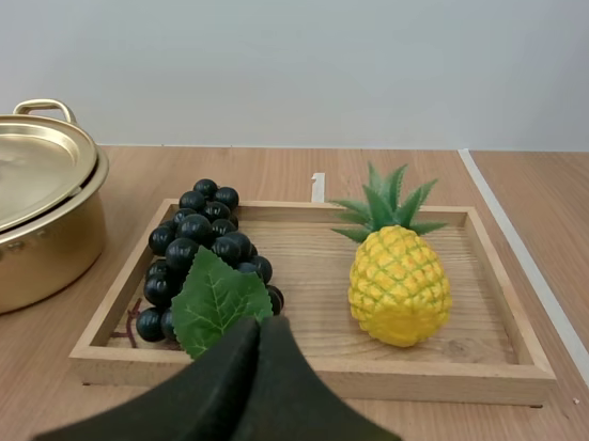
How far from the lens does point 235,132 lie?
487mm

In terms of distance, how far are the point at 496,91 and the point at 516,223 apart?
15.9cm

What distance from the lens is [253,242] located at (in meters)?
0.33

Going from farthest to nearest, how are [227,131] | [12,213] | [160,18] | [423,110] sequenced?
[227,131]
[423,110]
[160,18]
[12,213]

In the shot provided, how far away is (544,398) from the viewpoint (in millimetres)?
219

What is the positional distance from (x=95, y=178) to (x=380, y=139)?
30.5 centimetres

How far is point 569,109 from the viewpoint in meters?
0.44

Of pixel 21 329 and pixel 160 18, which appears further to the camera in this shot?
pixel 160 18

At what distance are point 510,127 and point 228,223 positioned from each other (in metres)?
0.35

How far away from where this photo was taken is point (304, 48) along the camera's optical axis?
1.379 feet

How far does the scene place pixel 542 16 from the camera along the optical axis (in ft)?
1.26

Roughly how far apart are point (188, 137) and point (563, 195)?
40.8cm

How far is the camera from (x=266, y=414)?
6.2cm

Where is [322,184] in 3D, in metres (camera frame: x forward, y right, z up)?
(0.418, 0.028, 0.037)

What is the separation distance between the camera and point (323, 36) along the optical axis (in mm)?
412

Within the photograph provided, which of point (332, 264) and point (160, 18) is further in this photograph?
point (160, 18)

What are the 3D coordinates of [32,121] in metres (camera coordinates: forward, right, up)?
(0.352, -0.219, 0.083)
